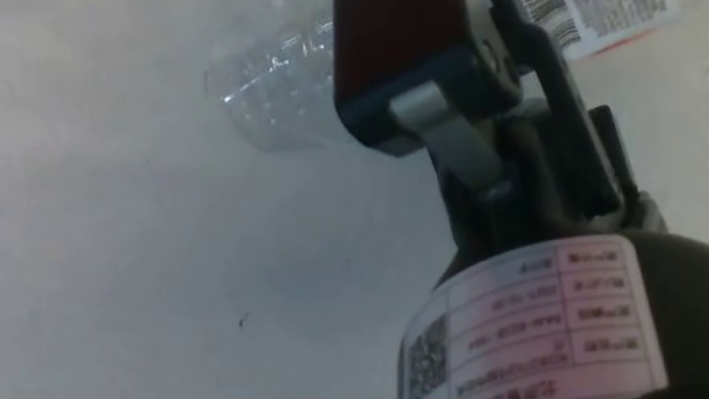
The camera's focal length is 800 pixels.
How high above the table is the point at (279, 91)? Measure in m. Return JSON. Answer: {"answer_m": 0.055}
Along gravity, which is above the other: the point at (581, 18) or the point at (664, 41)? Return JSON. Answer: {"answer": "point at (581, 18)"}
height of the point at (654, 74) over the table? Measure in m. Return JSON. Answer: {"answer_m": 0.000}
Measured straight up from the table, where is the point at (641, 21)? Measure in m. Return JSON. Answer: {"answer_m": 0.062}
